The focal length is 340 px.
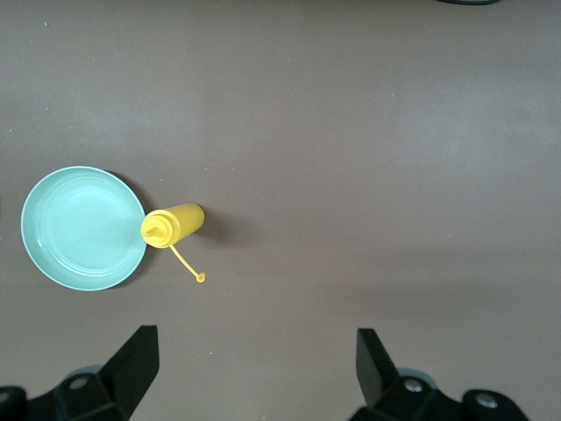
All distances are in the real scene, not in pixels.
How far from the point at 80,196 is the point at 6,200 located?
0.413ft

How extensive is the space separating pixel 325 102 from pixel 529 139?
331mm

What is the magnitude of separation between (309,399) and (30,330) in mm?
494

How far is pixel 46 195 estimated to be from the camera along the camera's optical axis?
1.747ft

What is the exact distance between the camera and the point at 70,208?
543mm

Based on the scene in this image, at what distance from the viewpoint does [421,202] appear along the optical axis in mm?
546

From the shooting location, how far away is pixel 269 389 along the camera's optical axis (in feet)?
1.918

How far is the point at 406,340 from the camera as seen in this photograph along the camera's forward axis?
0.573m

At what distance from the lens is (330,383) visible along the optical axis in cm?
58.3

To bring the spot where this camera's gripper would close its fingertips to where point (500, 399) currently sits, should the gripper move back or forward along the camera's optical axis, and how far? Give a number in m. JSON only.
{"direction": "back", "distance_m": 0.070}

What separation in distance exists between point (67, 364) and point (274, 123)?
0.542 m

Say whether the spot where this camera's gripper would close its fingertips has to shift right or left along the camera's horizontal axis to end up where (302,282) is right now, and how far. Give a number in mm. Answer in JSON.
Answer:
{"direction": "right", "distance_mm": 44}

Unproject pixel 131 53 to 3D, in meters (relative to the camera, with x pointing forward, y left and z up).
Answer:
(0.521, 0.235, 0.246)

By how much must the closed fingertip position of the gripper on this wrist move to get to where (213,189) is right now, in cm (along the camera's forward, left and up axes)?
(38.1, 10.0, 9.7)

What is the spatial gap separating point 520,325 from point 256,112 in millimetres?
566

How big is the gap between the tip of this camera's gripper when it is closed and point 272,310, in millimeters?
417

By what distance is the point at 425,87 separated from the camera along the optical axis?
1.724 feet

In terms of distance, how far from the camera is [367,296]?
564 mm

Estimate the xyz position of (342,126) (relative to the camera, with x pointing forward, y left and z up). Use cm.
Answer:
(53.3, -9.4, 13.4)

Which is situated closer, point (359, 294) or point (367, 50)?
point (367, 50)

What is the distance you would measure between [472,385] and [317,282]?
0.329 meters

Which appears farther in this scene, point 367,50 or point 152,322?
point 152,322

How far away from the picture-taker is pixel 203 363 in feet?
1.901

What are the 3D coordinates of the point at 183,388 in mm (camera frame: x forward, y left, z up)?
(585, 172, -306)
